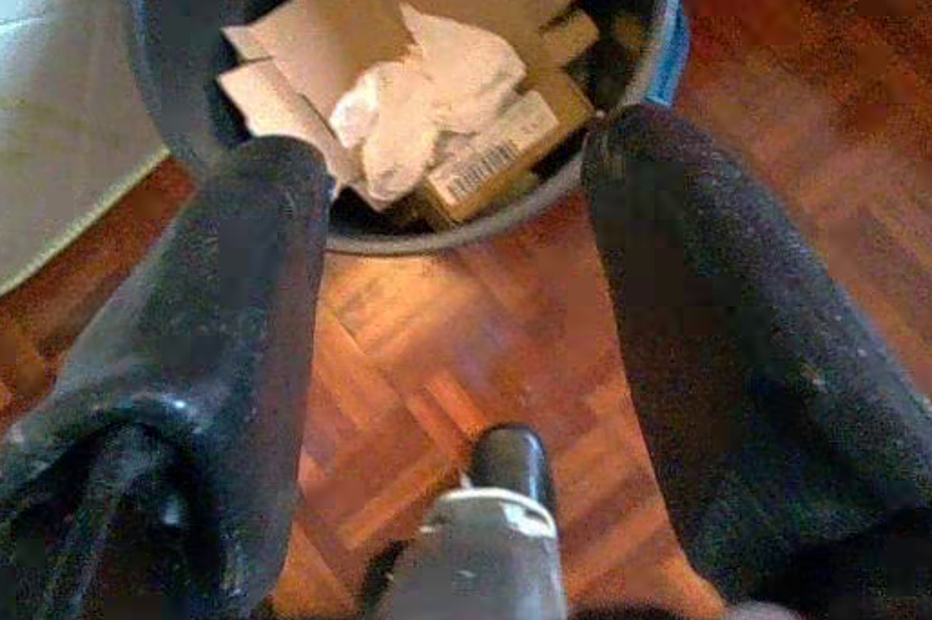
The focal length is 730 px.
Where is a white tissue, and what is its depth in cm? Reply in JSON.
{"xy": [474, 67], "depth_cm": 50.1}
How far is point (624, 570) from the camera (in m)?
0.619
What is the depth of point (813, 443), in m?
0.057
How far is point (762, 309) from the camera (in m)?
0.061
